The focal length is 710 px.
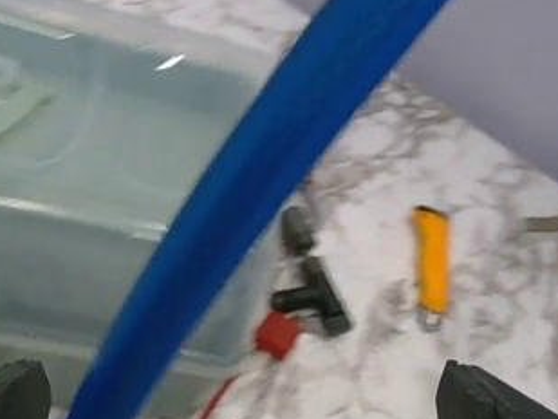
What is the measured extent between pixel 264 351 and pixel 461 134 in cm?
43.7

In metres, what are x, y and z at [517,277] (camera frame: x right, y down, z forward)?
(0.255, 0.073, 0.757)

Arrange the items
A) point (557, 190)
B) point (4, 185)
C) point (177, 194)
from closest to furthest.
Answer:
point (4, 185) < point (177, 194) < point (557, 190)

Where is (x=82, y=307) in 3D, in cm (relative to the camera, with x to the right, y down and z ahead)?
(-11.3, 5.7, 40.3)

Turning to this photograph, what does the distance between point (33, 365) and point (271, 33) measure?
802 mm

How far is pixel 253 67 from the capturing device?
0.486m

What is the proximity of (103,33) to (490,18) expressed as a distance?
55.6 centimetres

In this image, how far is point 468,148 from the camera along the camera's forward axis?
87.9cm

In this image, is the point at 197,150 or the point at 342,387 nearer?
the point at 197,150

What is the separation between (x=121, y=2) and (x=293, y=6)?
0.230 meters

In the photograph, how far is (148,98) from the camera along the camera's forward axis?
42.9 cm

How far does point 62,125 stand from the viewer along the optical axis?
15.63 inches

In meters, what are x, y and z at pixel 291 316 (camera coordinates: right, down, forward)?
(0.011, 0.096, 0.623)

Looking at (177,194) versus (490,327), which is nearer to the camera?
(177,194)

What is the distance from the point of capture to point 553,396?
0.664m

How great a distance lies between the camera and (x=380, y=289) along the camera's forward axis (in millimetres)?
683

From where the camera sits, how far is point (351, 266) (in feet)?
2.266

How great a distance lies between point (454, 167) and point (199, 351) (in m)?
0.503

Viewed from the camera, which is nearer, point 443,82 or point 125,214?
point 125,214

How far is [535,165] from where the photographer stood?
92.2cm

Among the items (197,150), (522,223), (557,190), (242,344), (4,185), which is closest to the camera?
(4,185)

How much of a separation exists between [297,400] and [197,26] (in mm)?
486

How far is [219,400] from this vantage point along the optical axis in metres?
0.550
